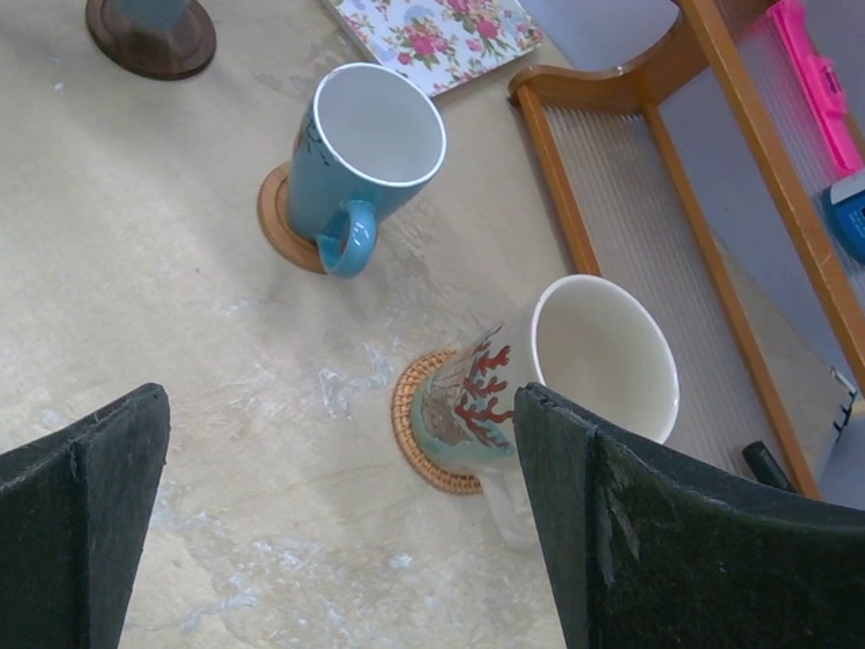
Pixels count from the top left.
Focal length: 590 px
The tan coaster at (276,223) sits 15.8 inches from the camera.
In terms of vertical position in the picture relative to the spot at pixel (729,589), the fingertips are further up.
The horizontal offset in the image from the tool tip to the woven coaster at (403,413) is 1.5 inches to the right.
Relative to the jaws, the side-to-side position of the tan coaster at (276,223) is 1.8 inches to the left.
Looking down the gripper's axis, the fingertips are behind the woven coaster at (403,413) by 4.8 inches.
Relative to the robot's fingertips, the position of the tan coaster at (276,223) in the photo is higher.
